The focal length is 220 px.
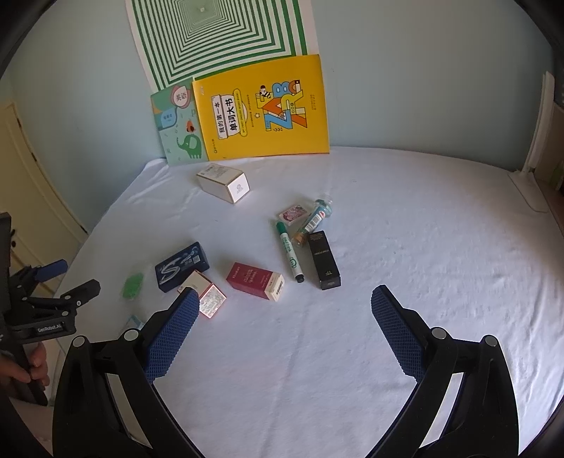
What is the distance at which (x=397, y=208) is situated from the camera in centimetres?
32.8

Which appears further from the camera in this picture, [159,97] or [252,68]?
[159,97]

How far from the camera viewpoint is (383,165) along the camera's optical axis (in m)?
0.414

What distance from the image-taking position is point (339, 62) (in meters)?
0.345

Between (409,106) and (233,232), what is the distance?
46.4 cm

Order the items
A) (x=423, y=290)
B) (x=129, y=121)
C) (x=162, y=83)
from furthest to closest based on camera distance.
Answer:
(x=129, y=121) > (x=162, y=83) > (x=423, y=290)

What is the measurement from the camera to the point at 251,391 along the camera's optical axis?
189 millimetres

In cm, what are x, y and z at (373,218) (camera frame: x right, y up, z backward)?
(14.1, 2.0, -32.3)

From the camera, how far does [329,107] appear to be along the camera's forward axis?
42.8 centimetres

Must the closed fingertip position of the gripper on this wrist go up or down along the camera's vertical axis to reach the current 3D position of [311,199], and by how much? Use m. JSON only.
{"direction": "up", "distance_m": 0.093}

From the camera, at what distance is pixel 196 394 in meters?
0.189

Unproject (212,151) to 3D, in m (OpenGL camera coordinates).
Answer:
(-0.196, 0.216, -0.536)

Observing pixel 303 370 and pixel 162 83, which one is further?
pixel 162 83

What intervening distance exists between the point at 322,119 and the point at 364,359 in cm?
44.7

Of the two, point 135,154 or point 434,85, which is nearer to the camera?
point 434,85

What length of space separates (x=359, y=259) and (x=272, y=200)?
0.636 feet

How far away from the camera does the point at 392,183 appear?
37.1 cm

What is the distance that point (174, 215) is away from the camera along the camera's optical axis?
42.9 cm

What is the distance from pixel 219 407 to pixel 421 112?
63.8cm

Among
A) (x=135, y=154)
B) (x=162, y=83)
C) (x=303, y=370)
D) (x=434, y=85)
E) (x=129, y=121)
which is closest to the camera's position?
(x=303, y=370)

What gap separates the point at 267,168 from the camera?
18.66 inches

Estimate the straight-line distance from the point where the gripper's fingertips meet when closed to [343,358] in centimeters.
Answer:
14.0

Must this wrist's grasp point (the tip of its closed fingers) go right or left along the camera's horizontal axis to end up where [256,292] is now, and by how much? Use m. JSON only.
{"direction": "left", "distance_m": 0.036}

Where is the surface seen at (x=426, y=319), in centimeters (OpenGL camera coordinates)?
(17.0, -10.6, -20.4)

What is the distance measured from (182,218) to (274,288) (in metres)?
0.276

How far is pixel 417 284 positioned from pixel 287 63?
1.554 feet

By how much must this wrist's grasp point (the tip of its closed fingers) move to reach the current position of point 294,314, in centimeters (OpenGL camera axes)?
(1.1, -6.4, -11.8)
